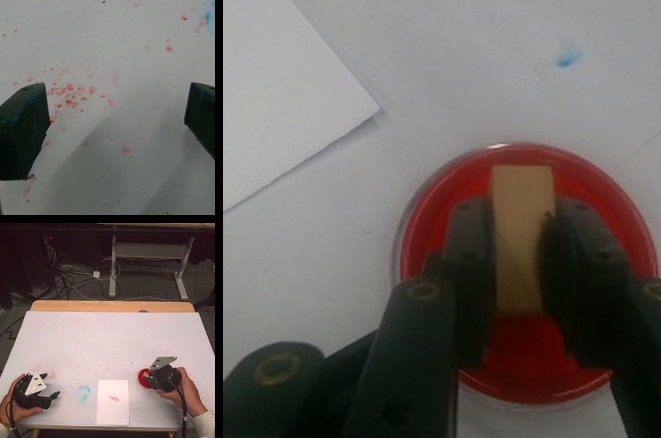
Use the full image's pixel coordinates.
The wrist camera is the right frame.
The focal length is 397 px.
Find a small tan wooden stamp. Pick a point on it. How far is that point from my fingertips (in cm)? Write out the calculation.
Where the fingertips would meet: pixel (517, 249), depth ≈ 11.2 cm
Small tan wooden stamp: pixel (521, 227), depth ≈ 9.6 cm
Ahead = object depth − fingertip depth = 9.6 − 11.2 = -1.6 cm
Right of the fingertips ≈ 0.0 cm
Down from the fingertips ≈ -0.7 cm
Distance = √(ahead² + right² + down²) = √((-1.6)² + 0.0² + (-0.7)²) = 1.7 cm
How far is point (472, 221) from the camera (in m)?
0.092
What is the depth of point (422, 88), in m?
0.145
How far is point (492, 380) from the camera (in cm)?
10.3
